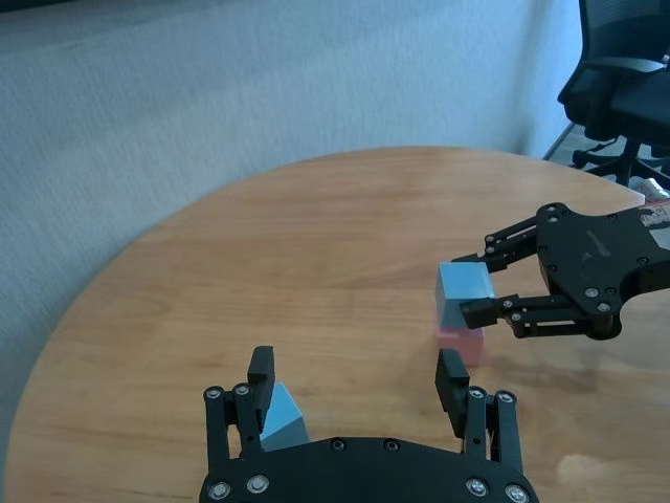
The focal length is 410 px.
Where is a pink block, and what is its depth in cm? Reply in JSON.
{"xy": [466, 341], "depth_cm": 26.7}
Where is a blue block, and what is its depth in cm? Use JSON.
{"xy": [464, 282], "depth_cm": 25.7}
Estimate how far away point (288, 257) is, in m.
0.415
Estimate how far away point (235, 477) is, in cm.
10.4
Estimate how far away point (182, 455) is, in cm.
25.8
